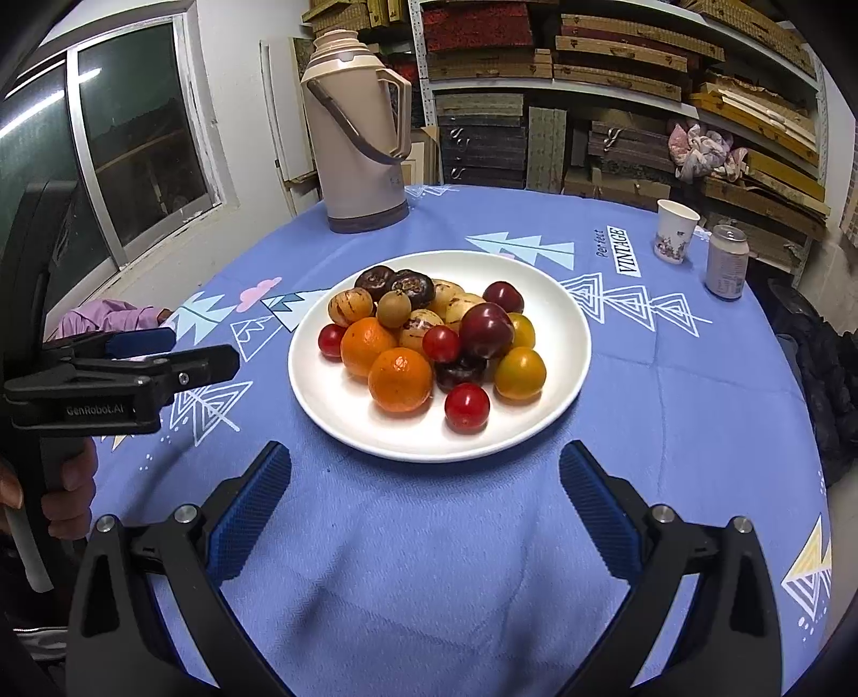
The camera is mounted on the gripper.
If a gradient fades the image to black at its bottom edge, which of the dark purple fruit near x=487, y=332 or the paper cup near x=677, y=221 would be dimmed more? the dark purple fruit
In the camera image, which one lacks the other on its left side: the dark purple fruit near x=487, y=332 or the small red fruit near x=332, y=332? the small red fruit
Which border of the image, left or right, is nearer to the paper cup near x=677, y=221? right
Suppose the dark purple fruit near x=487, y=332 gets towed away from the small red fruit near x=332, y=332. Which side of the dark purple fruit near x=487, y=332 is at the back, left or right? left
